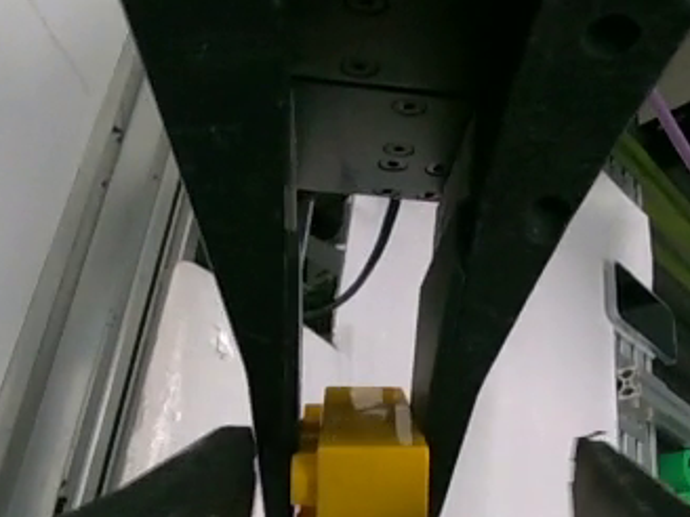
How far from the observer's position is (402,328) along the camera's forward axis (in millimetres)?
630

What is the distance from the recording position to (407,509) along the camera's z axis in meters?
0.142

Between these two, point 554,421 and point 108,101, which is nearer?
point 108,101

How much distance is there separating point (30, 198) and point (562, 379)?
497 millimetres

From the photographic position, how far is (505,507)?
63.7 cm

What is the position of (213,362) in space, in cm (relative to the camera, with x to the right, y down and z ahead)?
(-7.5, 6.1, 48.8)

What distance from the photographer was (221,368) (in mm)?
490

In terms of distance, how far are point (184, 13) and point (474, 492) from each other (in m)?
0.561

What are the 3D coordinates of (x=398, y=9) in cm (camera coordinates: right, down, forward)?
(0.8, -3.7, 12.8)

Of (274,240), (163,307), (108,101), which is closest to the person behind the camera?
(274,240)

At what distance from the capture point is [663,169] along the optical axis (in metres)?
3.544

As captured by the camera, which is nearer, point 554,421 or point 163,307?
point 163,307

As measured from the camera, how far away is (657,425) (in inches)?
33.70

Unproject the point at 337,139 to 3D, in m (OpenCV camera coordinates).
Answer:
(-0.001, -0.023, 0.169)

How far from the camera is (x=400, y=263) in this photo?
0.653 m

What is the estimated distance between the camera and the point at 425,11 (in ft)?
0.420

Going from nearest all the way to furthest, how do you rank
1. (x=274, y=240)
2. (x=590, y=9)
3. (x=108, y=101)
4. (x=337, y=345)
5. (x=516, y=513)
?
(x=590, y=9) → (x=274, y=240) → (x=108, y=101) → (x=337, y=345) → (x=516, y=513)

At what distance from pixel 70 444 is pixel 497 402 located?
36.2 centimetres

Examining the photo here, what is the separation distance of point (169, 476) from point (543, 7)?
0.081 metres

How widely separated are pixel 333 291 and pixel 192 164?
0.466 m

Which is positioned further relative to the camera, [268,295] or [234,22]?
[268,295]

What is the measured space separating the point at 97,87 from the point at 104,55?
0.023 meters

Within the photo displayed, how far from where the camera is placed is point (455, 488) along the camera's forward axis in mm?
602
